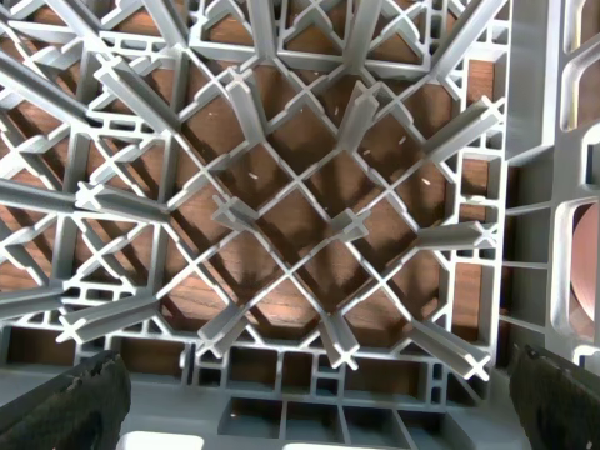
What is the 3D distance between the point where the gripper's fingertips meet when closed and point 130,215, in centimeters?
13.4

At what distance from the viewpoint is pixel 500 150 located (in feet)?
0.801

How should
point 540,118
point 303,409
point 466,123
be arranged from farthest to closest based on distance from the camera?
point 303,409, point 540,118, point 466,123

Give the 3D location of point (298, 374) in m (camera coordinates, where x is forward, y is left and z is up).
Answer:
(0.248, 0.001, -0.091)

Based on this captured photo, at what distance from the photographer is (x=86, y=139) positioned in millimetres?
253

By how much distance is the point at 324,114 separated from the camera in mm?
243

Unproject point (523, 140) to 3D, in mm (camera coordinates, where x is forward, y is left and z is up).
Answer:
(227, -128, 48)

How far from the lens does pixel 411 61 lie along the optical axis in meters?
0.258

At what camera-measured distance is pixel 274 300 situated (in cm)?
25.4

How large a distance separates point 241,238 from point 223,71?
0.106m

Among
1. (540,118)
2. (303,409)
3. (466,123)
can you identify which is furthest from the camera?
(303,409)

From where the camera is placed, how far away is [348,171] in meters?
0.258

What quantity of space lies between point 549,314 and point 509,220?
0.235 feet

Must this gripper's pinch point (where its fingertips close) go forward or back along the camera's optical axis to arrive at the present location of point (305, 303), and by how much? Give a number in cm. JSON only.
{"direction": "forward", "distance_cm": 15.8}

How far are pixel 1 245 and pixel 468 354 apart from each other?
249 millimetres

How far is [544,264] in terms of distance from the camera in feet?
0.659

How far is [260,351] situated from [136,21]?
0.223 metres

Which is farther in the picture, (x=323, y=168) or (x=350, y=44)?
(x=323, y=168)

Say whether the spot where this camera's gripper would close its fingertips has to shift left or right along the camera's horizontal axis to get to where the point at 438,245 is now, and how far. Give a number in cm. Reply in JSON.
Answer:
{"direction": "right", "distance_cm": 6.8}

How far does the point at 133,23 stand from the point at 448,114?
210 mm

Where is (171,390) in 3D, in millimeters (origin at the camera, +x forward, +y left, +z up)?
(232, 72, -94)

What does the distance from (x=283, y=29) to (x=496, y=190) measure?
166mm

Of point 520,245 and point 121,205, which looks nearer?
point 121,205

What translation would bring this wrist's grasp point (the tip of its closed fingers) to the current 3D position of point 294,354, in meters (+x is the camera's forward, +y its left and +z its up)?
(0.153, 0.006, -0.045)

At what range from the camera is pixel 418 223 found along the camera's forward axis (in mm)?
258

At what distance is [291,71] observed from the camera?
246 millimetres

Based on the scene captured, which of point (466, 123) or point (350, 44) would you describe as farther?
point (350, 44)
